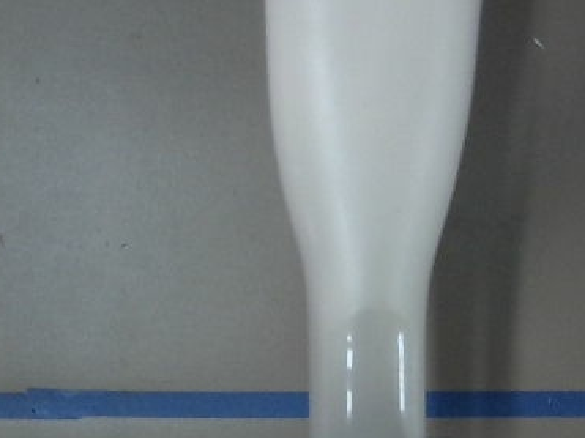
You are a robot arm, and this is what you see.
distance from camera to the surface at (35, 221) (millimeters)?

226 mm

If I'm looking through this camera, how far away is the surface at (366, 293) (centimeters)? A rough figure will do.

14 cm

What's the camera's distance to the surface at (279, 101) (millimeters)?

146 mm

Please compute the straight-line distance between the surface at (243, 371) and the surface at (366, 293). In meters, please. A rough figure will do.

0.11 m

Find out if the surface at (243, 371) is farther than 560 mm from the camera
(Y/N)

N

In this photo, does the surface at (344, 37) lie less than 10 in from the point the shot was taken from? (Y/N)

Y

